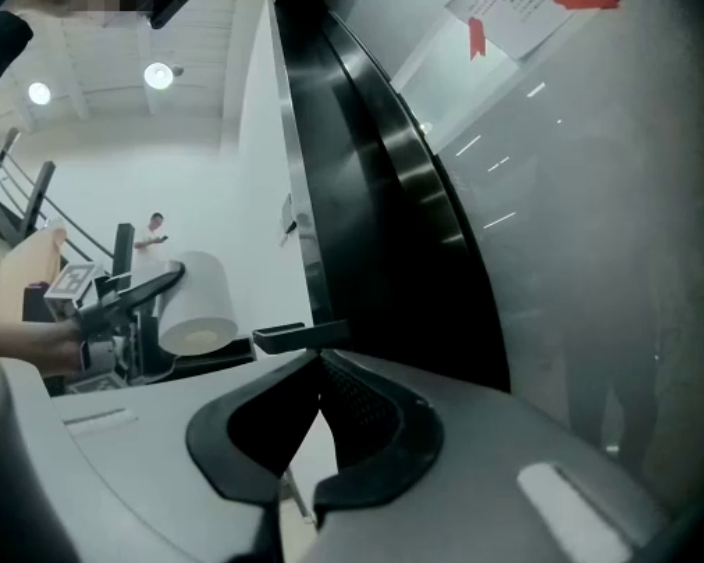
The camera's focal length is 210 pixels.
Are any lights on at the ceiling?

Yes, round lights are shining on the ceiling at the upper left.

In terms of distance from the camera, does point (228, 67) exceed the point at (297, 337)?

yes

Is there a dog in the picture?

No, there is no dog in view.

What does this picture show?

A wide-angle view past black gripper fingers shows a white roll held by another gripper on the left, a tall dark panel, and a person standing in the background of a bright room.

